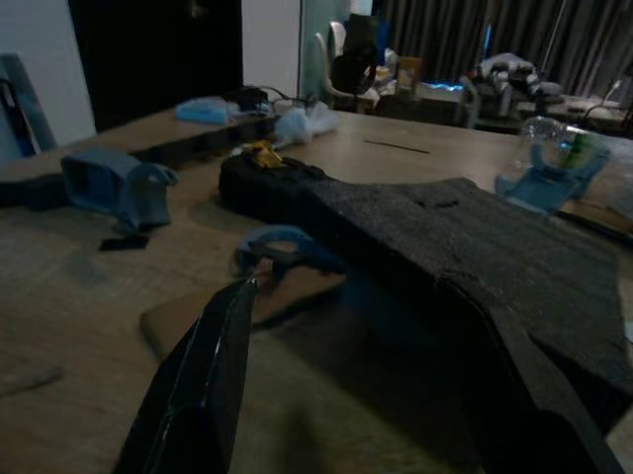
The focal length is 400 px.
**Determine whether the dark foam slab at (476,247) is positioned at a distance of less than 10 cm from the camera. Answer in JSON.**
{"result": false}

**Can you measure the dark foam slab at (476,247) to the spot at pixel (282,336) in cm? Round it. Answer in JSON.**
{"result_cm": 11}

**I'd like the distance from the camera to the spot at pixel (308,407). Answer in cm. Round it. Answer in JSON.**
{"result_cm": 19}

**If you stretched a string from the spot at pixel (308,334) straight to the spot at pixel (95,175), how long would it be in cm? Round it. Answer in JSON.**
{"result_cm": 24}

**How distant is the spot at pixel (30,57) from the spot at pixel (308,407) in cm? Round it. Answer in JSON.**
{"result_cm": 87}

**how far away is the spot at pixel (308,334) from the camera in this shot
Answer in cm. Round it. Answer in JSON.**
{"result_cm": 23}

